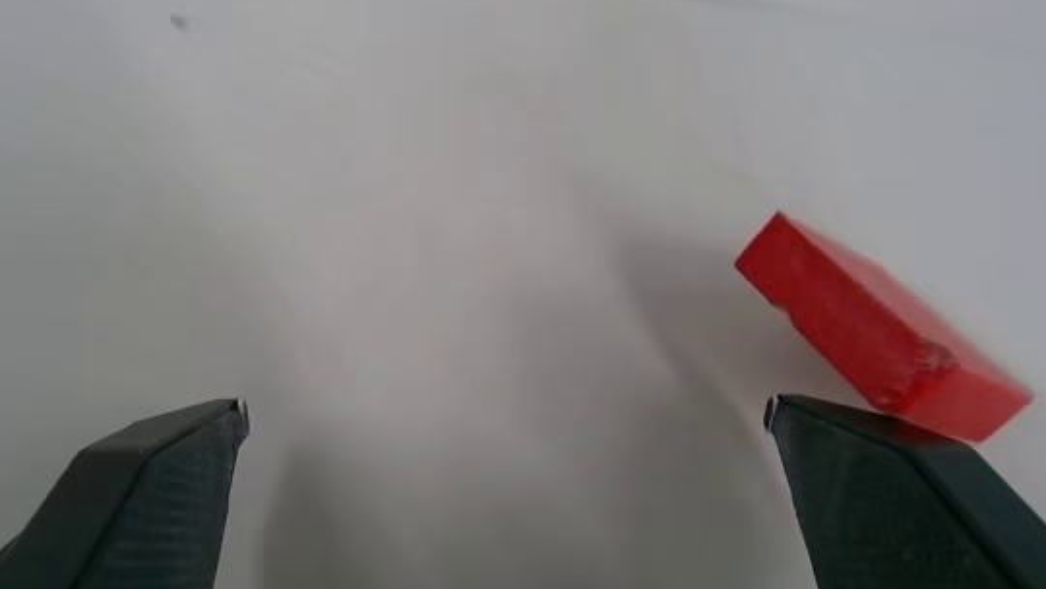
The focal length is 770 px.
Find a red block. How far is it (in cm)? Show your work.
Position in the image: (878, 324)
Edges: (755, 235), (993, 433)
Apparent size = sqrt((993 - 755)**2 + (433 - 235)**2) = 310 px
Actual size ~ 3.9 cm
Distance from the camera = focal length * actual size / apparent size = 770 * 3.9 / 310 = 9.7 cm
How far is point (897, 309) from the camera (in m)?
0.09
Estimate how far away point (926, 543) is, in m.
0.07
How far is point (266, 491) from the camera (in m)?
0.11
